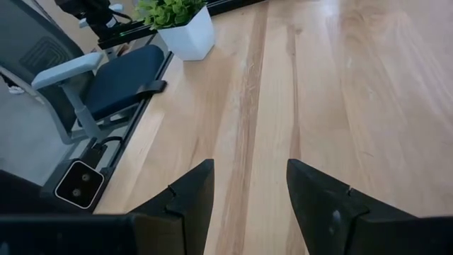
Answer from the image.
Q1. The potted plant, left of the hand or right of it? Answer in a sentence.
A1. It's left for the potted plant.

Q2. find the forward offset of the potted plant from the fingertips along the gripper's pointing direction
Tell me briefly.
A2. Roughly 277 millimeters.

